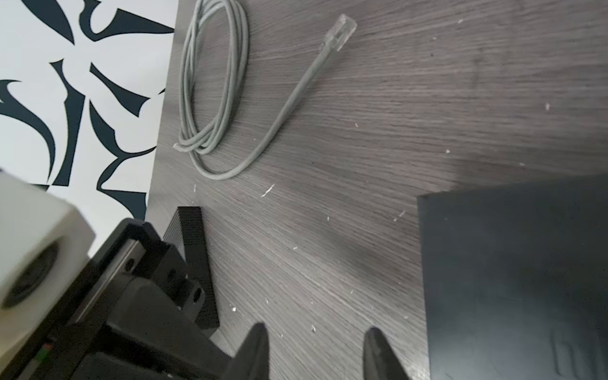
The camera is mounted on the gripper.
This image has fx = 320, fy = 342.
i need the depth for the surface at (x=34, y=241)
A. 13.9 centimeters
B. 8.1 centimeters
B
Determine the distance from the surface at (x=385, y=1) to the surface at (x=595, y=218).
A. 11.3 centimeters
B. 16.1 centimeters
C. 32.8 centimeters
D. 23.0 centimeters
B
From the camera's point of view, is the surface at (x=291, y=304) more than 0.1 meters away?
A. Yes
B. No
A
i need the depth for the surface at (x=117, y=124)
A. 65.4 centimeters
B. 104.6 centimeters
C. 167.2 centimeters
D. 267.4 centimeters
A
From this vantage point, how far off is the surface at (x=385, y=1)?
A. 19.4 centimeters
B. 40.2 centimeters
A
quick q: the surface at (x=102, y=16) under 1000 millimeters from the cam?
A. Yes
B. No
A
